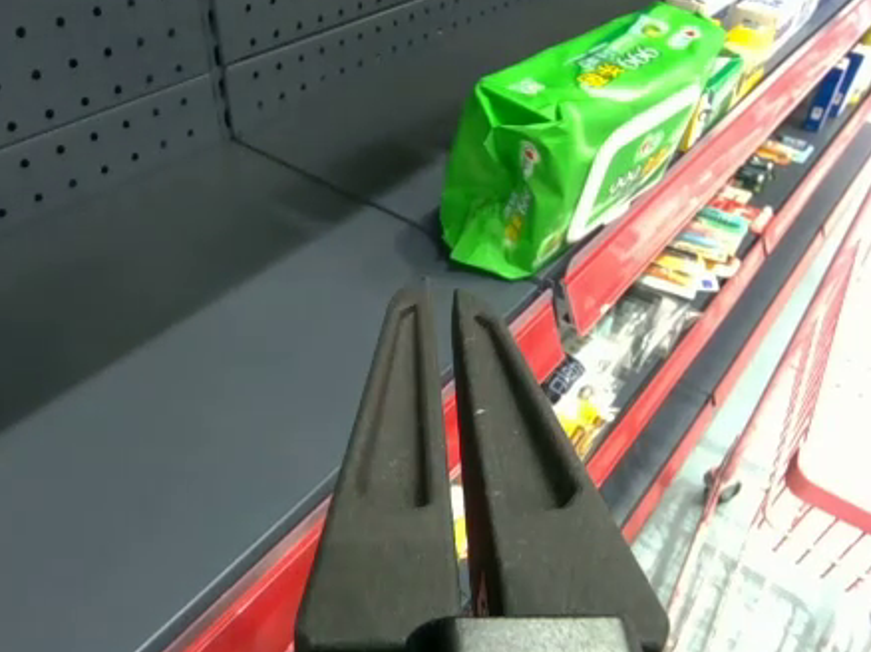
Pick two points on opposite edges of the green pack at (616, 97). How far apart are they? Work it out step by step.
Actual size ≈ 21.4 cm
Edge pixels: (441, 224), (718, 24)
Size in the image = √((718 − 441)² + (224 − 24)²) = 342 px
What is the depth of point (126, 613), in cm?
25.2
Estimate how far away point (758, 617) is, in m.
1.15
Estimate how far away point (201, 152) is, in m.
0.54
